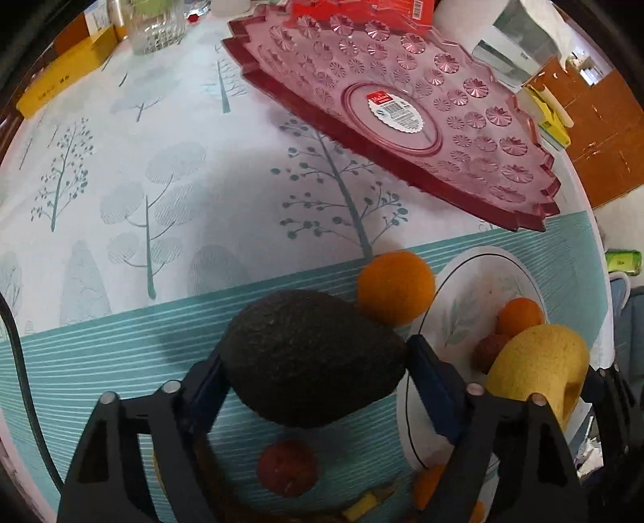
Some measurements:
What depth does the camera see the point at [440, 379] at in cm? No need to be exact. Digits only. 8
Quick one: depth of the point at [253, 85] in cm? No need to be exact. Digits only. 8
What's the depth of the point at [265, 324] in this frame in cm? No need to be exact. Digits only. 8
